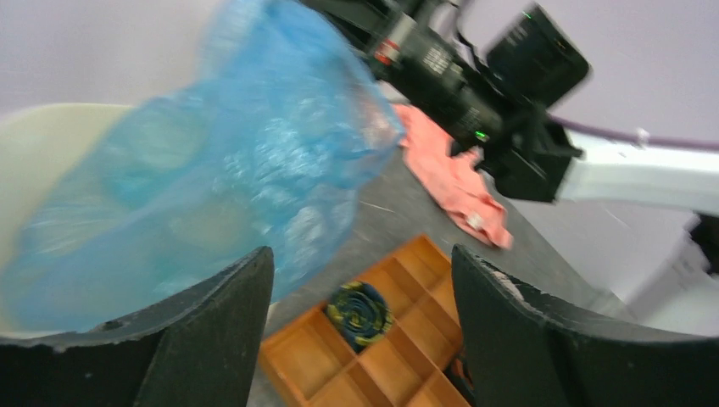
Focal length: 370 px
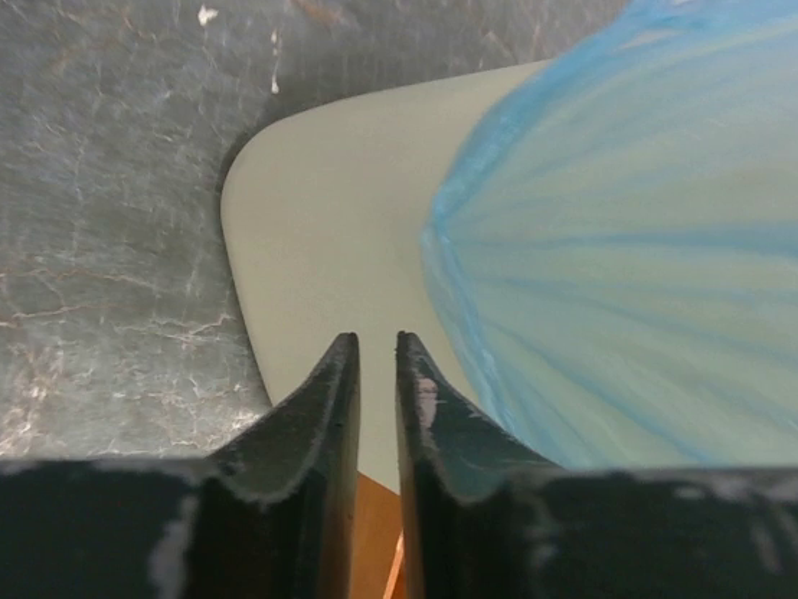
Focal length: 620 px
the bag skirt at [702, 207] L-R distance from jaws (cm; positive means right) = 8
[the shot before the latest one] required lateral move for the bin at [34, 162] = left
